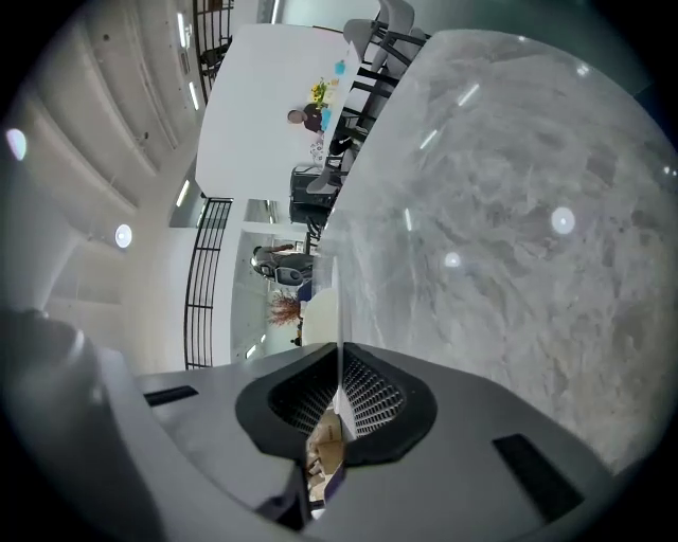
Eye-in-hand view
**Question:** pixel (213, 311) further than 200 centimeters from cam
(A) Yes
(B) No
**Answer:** (A) Yes

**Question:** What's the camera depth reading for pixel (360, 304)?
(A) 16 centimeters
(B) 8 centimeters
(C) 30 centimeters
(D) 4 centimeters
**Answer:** (C) 30 centimeters

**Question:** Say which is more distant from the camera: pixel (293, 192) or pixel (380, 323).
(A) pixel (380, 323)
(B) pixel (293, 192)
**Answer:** (B) pixel (293, 192)

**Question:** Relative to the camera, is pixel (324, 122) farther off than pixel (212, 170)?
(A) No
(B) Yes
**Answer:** (A) No

